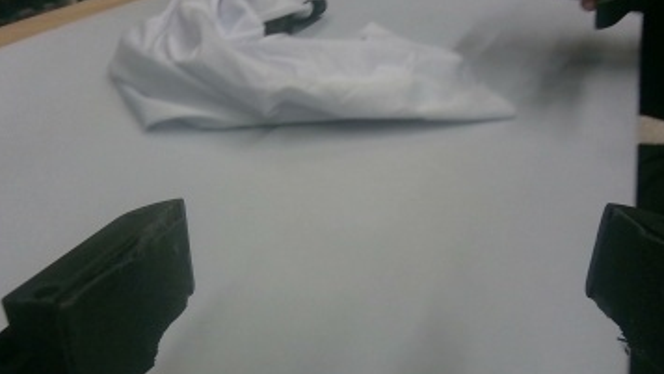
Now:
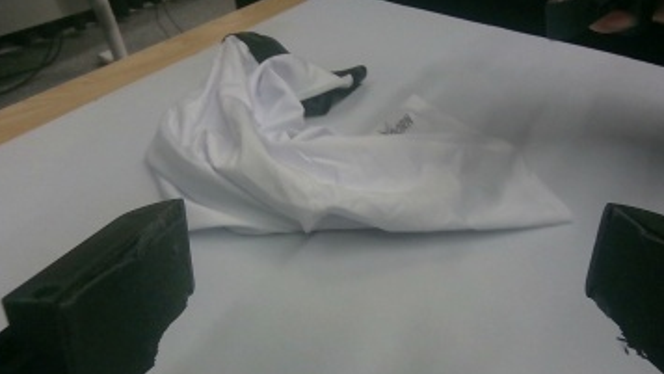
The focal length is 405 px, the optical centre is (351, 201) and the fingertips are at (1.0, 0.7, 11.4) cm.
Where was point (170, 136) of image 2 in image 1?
[132, 44]
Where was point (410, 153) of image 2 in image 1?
[364, 53]
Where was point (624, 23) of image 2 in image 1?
out of view
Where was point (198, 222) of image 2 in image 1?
[159, 115]
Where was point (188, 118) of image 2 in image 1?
[150, 30]
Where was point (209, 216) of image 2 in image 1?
[167, 110]
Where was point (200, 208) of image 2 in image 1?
[159, 104]
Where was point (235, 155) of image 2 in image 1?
[195, 48]
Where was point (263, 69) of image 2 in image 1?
out of view
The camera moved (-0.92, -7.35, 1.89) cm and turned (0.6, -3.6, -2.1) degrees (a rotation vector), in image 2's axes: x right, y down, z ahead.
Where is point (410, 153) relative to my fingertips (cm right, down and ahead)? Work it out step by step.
Match in image 1: (364, 53)
Lens distortion: small
Corrected for the turn = (364, 53) rotated by (-0.6, 3.6, 2.1) degrees = (395, 58)
Disparity in y = 58 - 153 = -95 px
Pixels from centre = 58 - 201 = -143 px
Depth = (focal length · move down - pixels from centre · move ahead) / disparity = (405 · (-7.35) - (-143) · 1.89) / (-95) = (-2976.75 - (-270.27)) / (-95) = -2706.48 / (-95) = 28.5 cm
Right of the camera = (x - centre x) · depth / focal length = (410 - 351) · 28.5 / 405 = 4.2 cm
Down from the camera = (y - centre y) · depth / focal length = (153 - 201) · 28.5 / 405 = -3.4 cm
Offset = (right, down, depth) - fingertips = (4.2, -3.4, 28.5) - (1.0, 0.7, 11.4) = (3.2, -4.1, 17.1) cm
If I closed now, would that point be between the fingertips? no
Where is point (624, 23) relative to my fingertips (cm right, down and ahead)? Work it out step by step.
Match in image 1: out of view, so can't triangulate
Depth ≈ 23.8 cm
Right of the camera ≈ 16.2 cm
Down from the camera ≈ -10.6 cm
Offset = (right, down, depth) - fingertips = (16.2, -10.6, 23.8) - (1.0, 0.7, 11.4) = (15.2, -11.3, 12.4) cm
If I closed now, would that point be between the fingertips? no
